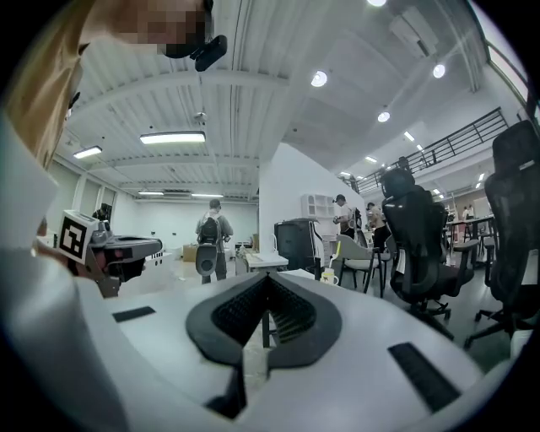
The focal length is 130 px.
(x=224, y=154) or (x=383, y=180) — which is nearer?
(x=383, y=180)

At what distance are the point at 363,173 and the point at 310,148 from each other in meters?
2.999

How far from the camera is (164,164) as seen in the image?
94.16 inches

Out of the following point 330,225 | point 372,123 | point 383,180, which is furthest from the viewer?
point 372,123

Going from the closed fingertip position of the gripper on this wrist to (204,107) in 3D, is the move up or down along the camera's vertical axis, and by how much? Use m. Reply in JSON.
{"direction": "up", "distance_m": 1.544}

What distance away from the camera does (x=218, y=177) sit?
11.401 ft

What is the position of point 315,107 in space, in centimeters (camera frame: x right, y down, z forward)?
(166.0, -386.7, 380.3)

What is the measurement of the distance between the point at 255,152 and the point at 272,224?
159.7 centimetres

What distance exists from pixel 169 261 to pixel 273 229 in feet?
9.142

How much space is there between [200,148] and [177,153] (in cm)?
59.9

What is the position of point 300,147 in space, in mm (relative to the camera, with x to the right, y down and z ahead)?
(1478, -3140, 5709)

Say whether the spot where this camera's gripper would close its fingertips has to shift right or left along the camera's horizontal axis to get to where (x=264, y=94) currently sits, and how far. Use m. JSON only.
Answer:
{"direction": "left", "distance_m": 0.067}

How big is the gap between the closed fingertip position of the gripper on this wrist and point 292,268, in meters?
1.913

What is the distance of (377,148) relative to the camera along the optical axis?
408.9cm

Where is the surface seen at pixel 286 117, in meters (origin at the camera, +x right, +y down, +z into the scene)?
(0.214, -1.248, 1.458)

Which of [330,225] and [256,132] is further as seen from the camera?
[330,225]

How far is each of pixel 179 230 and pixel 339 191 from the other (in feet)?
19.816

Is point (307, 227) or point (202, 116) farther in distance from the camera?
point (307, 227)

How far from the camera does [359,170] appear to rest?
18.673 feet

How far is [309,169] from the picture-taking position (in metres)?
3.526

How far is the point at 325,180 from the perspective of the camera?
3.590m

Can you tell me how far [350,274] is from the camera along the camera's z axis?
6.357ft

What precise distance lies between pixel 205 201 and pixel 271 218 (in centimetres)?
361.2

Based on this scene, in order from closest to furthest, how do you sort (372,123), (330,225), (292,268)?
(292,268), (330,225), (372,123)

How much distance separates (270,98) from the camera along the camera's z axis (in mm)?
1368

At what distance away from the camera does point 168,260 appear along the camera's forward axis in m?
2.565

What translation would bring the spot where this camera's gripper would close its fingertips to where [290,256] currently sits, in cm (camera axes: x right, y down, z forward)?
(31.3, 60.6, 173.5)
